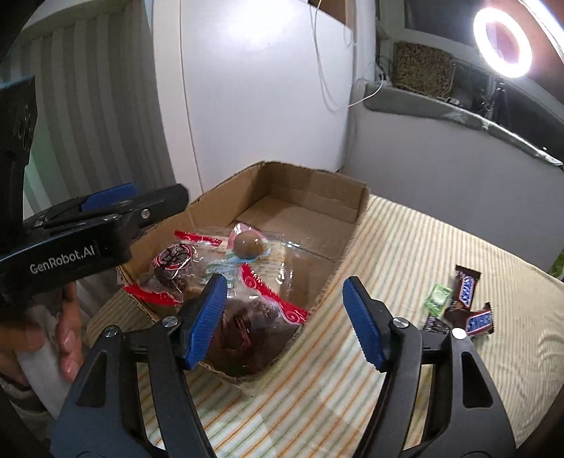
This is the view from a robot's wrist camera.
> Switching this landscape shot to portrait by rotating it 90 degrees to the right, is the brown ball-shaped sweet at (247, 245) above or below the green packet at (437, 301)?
Above.
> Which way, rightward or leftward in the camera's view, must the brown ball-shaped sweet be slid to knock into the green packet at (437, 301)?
Rightward.
